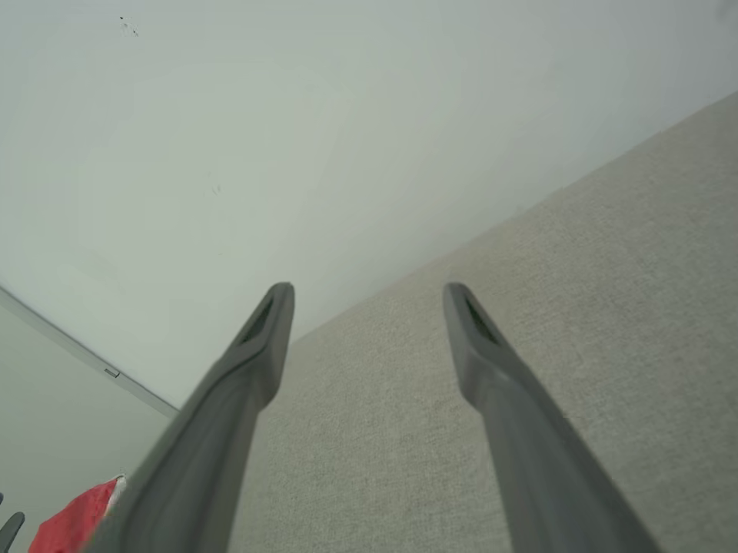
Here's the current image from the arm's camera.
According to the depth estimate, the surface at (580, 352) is 0.239 meters from the camera.
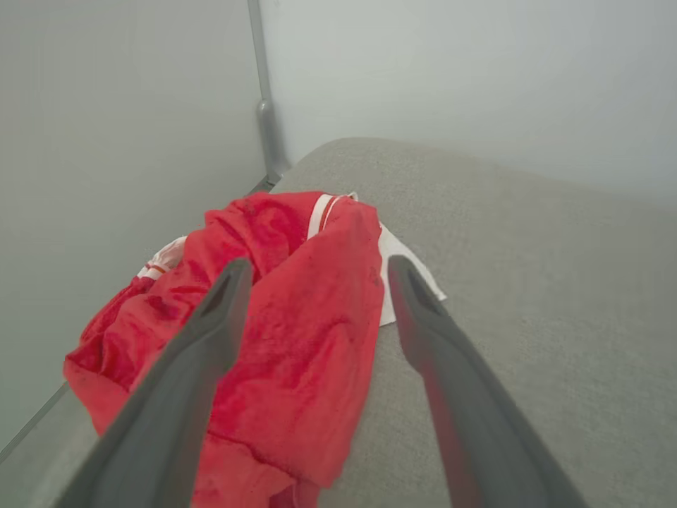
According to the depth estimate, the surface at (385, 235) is 0.311 meters from the camera.
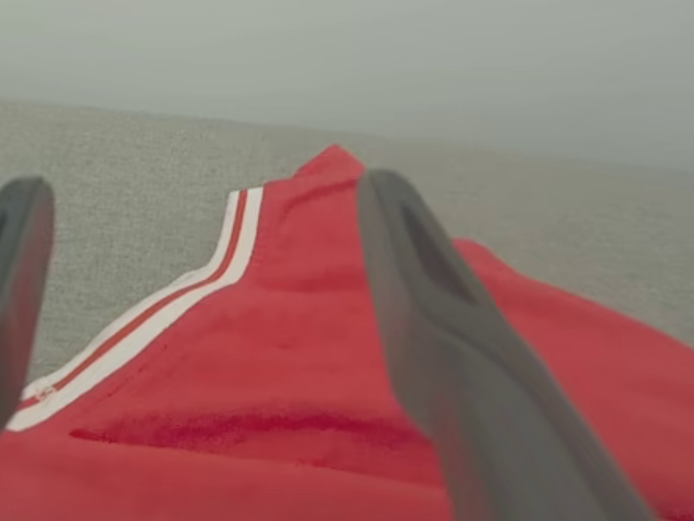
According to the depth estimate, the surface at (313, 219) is 0.320 meters from the camera.
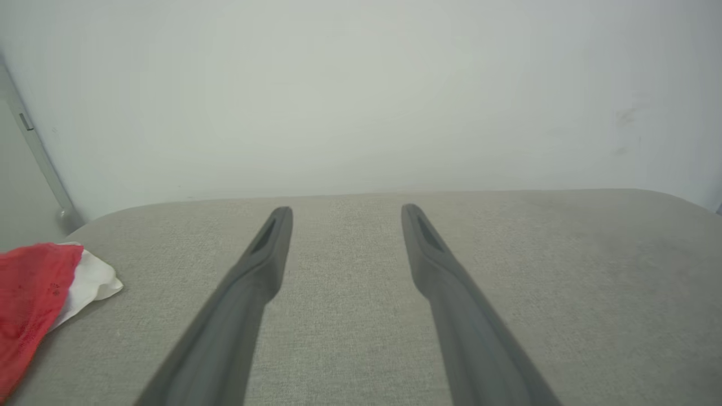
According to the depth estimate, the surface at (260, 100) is 0.576 meters from the camera.
